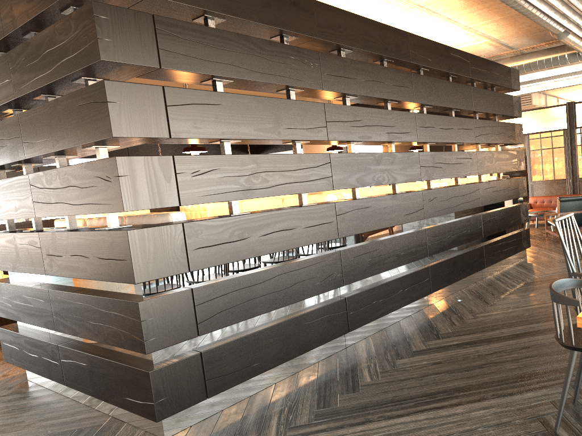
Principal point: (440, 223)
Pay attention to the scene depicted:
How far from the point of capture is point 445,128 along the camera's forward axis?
5.13 meters

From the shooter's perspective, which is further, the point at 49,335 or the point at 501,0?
the point at 501,0

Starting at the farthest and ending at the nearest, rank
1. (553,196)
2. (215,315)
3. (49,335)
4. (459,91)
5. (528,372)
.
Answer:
(553,196) > (459,91) > (49,335) > (528,372) > (215,315)

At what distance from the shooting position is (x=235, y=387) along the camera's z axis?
3032mm

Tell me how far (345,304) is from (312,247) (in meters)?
0.56

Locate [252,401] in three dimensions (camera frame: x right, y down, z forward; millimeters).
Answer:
(-1215, 1152, 3051)

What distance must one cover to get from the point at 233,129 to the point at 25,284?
2087 millimetres

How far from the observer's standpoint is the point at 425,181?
7.42 metres

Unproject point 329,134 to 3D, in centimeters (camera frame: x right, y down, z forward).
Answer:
(-87, -69, 369)

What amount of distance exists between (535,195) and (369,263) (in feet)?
31.0

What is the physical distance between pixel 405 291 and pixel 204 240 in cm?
205

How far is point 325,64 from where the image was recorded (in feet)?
12.0

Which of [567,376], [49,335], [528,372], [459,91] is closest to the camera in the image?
[567,376]

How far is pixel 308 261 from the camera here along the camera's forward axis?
3489mm

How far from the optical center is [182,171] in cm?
272

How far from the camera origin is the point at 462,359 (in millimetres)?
3421

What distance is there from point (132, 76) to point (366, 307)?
2.33 meters

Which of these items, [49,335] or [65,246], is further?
[49,335]

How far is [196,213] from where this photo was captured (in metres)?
8.15

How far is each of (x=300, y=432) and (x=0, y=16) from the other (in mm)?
3204

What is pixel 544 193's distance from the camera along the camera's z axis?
12762 millimetres

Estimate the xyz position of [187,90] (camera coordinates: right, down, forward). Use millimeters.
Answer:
(-1475, -770, 2751)
